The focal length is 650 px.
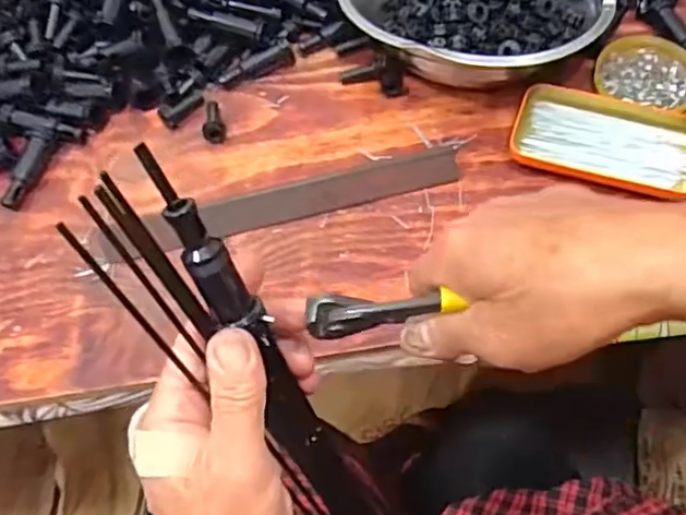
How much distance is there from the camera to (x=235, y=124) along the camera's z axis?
1.830ft

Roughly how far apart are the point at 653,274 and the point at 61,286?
43.5cm

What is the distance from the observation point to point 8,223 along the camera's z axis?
0.546 m

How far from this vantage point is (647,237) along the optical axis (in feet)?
0.664

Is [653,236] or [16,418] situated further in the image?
[16,418]

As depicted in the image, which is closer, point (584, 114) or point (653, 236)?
point (653, 236)

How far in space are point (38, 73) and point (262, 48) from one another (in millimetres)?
183

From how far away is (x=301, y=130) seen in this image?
1.813 ft

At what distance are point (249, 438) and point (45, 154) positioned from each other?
15.12 inches

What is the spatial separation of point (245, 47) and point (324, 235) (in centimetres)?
20.4

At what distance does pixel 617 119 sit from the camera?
1.651 ft

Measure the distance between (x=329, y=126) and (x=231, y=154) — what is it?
83 mm

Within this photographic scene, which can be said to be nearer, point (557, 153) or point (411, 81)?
point (557, 153)

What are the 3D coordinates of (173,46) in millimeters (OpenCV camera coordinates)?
(-138, -178, 571)

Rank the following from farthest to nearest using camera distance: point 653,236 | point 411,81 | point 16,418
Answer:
point 411,81
point 16,418
point 653,236

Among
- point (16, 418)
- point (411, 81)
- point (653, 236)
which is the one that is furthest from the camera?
point (411, 81)

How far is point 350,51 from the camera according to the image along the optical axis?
1.901 ft

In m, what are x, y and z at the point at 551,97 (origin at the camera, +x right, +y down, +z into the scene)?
(0.172, -0.131, 0.514)

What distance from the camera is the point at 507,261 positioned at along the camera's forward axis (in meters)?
0.233

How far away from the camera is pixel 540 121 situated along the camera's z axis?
51.2cm

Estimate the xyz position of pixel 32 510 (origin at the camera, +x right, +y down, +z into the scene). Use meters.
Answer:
(-0.479, 0.396, 1.116)

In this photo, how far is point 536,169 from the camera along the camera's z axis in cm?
49.8
